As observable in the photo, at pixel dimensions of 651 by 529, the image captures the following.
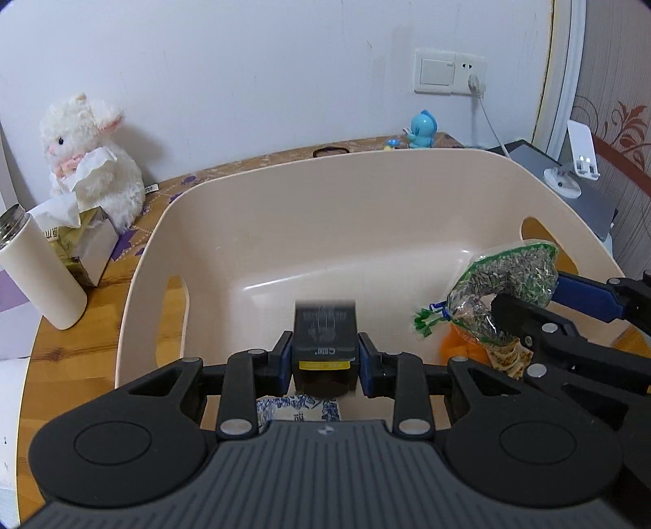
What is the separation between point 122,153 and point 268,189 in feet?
1.055

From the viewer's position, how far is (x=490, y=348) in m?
0.147

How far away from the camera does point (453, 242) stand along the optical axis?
0.298 metres

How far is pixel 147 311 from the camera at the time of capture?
152 millimetres

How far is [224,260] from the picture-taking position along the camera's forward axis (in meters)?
0.263

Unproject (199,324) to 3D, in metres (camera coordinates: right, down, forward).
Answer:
(-0.098, 0.045, 0.217)

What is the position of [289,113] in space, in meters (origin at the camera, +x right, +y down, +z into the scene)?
(-0.064, -0.259, 0.469)

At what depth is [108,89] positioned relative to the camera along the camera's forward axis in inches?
12.93

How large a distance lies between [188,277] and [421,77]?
521 mm

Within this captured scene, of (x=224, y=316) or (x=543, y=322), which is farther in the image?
(x=224, y=316)

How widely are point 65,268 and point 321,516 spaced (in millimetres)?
379

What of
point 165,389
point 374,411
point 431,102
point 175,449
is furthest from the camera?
point 431,102

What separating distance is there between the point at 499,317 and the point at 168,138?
522 mm

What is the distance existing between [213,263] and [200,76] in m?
0.332

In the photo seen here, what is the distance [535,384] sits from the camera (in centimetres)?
7.4

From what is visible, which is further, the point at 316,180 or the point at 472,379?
the point at 316,180

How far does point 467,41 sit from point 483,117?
0.187 m

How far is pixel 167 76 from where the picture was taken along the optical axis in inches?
14.07

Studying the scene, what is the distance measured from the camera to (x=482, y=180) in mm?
247

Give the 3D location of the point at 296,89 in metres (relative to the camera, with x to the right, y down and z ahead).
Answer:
(-0.049, -0.291, 0.442)

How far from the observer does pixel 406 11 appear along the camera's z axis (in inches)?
14.52

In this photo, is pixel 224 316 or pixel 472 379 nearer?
pixel 472 379

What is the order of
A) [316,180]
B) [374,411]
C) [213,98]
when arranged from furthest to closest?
1. [213,98]
2. [316,180]
3. [374,411]
